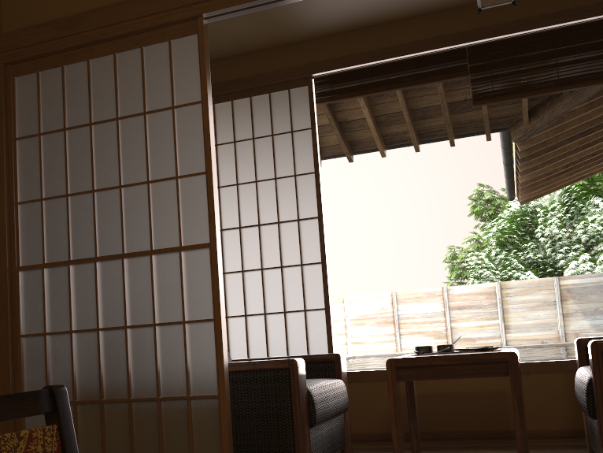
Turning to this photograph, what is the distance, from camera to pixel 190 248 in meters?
2.77

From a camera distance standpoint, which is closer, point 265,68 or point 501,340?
point 265,68

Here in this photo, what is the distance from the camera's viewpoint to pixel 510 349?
3.17 meters

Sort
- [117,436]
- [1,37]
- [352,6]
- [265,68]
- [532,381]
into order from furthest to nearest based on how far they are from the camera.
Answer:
[117,436] > [265,68] > [352,6] > [532,381] > [1,37]

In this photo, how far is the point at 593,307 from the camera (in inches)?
373

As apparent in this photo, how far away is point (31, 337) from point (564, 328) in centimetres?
685

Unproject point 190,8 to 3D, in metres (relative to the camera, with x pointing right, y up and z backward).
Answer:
(-0.46, 0.89, -2.88)

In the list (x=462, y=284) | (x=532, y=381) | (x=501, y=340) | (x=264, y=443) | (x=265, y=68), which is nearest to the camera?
(x=264, y=443)

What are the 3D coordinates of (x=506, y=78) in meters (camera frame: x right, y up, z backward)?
(1.20, 0.86, -4.22)

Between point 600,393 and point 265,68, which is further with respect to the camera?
point 265,68

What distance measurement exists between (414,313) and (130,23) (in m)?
7.85

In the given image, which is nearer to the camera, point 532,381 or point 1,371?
point 1,371

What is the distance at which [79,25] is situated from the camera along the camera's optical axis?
3.03 meters

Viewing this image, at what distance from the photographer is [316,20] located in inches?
168

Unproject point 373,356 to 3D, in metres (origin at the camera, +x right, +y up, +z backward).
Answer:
(0.99, -1.79, -9.57)

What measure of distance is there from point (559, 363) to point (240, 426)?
1.89 m

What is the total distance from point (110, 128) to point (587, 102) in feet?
13.7

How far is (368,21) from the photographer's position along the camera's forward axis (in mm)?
4352

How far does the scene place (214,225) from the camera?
2745 millimetres

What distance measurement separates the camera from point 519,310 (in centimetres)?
974

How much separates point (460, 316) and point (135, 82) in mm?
5713

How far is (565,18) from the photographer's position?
161 inches

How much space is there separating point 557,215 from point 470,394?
35.9 feet
